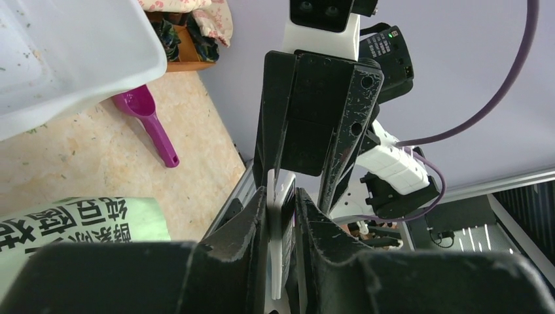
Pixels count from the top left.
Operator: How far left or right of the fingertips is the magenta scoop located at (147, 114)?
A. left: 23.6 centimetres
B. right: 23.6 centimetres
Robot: A.
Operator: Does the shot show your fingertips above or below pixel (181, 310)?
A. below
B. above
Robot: B.
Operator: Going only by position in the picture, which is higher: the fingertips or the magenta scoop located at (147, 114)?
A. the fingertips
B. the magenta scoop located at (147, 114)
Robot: B.
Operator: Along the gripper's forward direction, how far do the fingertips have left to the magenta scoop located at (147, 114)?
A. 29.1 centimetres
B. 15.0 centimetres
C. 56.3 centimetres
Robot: A.
